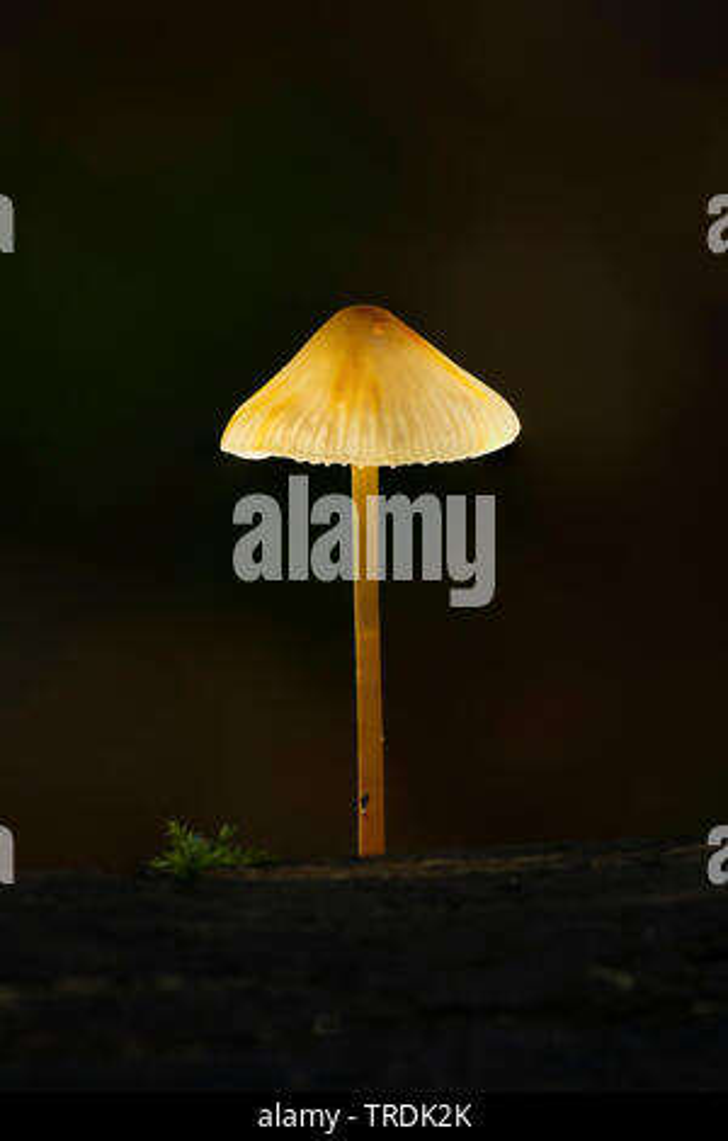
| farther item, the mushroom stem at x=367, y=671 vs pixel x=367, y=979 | mushroom stem at x=367, y=671 |
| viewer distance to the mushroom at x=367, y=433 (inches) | 7 |
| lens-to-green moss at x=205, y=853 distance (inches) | 6 |
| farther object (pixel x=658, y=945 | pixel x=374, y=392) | pixel x=374, y=392 |
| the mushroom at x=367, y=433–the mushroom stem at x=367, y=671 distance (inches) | 1 |
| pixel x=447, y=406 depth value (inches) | 7 |
